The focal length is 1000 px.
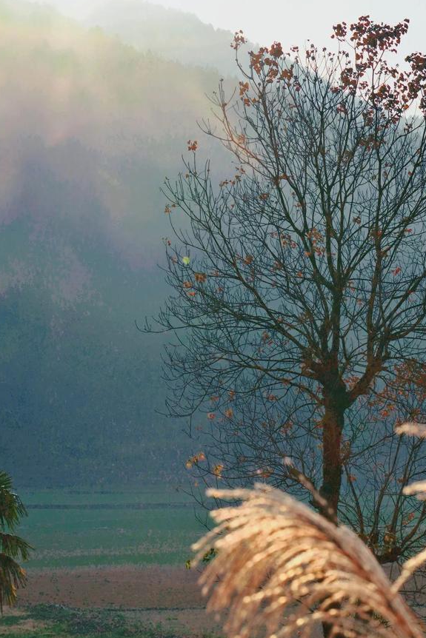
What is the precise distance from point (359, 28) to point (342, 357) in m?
3.71

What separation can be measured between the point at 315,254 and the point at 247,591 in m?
9.39

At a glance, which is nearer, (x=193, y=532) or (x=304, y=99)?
(x=304, y=99)

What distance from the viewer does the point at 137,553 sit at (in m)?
68.7

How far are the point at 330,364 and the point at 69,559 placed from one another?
190 ft

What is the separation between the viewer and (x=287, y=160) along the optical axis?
11.7 m

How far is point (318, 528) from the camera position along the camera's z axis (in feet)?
6.86

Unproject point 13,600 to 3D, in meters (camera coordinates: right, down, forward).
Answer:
(-3.68, 5.21, 18.27)

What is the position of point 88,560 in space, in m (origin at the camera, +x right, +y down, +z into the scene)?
(-8.24, 16.01, 65.73)

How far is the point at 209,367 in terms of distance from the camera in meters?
12.2

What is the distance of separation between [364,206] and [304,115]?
125 centimetres

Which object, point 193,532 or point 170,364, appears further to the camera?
point 193,532

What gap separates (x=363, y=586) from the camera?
6.38 ft

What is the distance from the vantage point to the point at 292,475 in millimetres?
10901

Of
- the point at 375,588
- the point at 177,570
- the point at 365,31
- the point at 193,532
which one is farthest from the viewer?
the point at 193,532

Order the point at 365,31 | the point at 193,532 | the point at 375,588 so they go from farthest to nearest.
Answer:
the point at 193,532 > the point at 365,31 > the point at 375,588

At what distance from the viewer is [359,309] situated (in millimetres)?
11785

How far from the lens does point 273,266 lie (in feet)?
37.5

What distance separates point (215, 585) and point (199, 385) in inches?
388

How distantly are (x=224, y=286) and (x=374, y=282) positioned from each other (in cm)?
175

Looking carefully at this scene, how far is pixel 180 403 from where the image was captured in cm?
1336

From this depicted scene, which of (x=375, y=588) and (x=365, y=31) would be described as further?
(x=365, y=31)

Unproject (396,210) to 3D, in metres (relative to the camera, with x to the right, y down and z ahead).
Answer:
(2.04, -1.20, 11.29)
